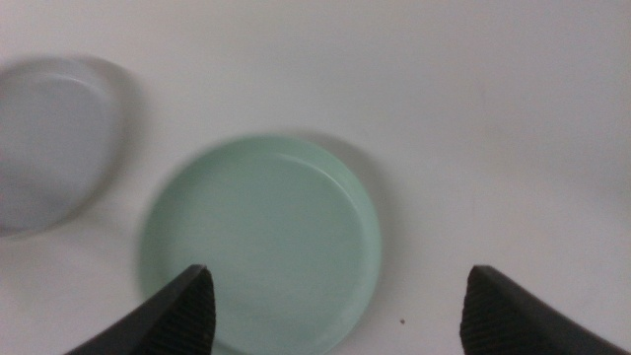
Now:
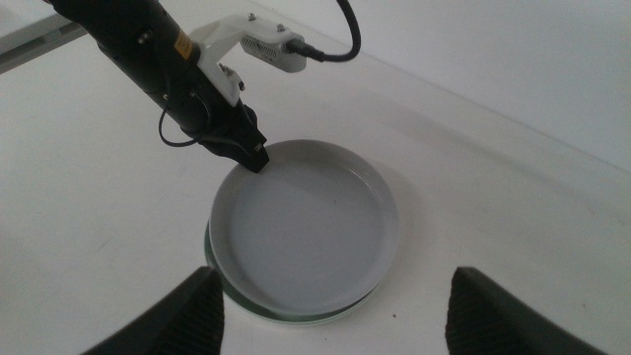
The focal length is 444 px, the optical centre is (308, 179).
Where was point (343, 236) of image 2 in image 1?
[311, 222]
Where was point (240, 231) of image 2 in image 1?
[178, 250]
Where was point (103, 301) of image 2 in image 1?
out of view
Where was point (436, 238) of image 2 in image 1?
[430, 193]
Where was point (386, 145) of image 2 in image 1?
[343, 72]
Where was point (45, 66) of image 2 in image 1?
out of view
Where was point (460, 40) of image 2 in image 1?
out of view
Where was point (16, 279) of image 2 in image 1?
out of view
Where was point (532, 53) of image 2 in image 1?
out of view
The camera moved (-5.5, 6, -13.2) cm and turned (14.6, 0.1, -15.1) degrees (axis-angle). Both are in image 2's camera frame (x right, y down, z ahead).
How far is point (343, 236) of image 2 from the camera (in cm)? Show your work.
Match in image 1: (311, 222)
Lens distortion: small
With the camera's turn undone = (311, 222) rotated by (-14.6, -0.1, 15.1) degrees = (283, 340)
Disparity in y = 340 − 236 = 104 px
Pixels from centre = 340 − 179 = 161 px
Depth = (focal length × move down − pixels from centre × move ahead) ÷ disparity = (444 × 6 − 161 × (-13.2)) ÷ 104 = (2664 − (-2125.2)) ÷ 104 = 4789.2 ÷ 104 = 46.0 cm
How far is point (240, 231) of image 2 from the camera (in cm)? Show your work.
Match in image 1: (178, 250)
Lens distortion: small
With the camera's turn undone = (178, 250) rotated by (-14.6, -0.1, 15.1) degrees = (138, 332)
Disparity in x = 138 − 240 = -102 px
Pixels from centre = 138 − 308 = -170 px
Depth = (focal length × move right − pixels from centre × move ahead) ÷ disparity = (444 × (-5.5) − (-170) × (-13.2)) ÷ (-102) = (-2442 − 2244) ÷ (-102) = -4686 ÷ (-102) = 45.9 cm
